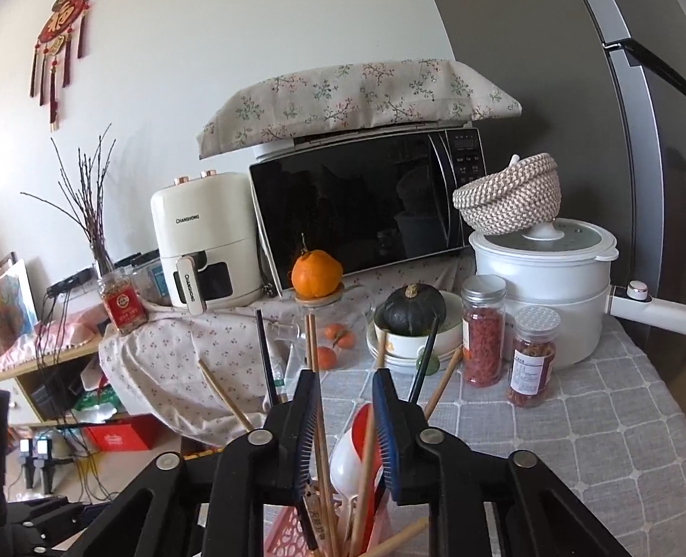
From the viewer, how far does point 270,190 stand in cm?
50.9

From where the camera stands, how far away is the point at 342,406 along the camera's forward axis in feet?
1.330

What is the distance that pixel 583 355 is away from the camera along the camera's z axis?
0.332 metres

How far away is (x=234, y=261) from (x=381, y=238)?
298mm

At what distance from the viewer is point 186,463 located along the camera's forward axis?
0.212ft

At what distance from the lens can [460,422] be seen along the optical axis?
0.328 m

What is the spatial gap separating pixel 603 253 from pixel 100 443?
1.371m

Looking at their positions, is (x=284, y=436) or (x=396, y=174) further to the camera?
(x=396, y=174)

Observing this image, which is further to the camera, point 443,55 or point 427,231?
point 443,55

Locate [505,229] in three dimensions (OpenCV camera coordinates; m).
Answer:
(0.216, -0.068, 0.368)

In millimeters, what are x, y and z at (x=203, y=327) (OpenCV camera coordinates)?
(-287, 97, 582)

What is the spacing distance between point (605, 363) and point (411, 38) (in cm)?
95.7

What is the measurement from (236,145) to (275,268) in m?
0.229

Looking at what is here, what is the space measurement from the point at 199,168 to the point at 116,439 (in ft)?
2.953

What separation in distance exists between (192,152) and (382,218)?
0.585 m

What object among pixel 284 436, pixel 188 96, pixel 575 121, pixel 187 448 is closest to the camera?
pixel 284 436

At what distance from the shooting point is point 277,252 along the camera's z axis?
0.543m

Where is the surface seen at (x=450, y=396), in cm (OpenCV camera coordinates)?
(14.5, 15.7, 37.7)

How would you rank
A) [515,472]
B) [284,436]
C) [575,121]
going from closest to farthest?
[515,472] → [284,436] → [575,121]

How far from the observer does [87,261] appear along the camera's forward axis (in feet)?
2.513

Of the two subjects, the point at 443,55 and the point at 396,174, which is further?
the point at 443,55

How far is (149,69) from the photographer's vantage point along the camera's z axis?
641 mm

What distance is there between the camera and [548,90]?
0.454 meters
